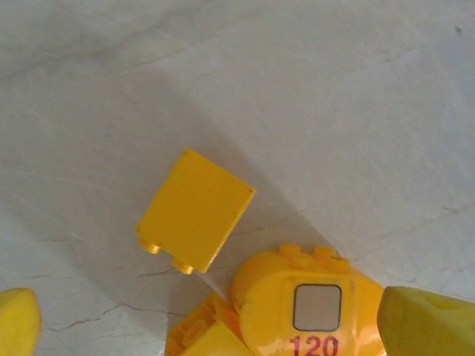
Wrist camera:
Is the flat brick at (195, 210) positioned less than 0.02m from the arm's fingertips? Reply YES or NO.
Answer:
NO
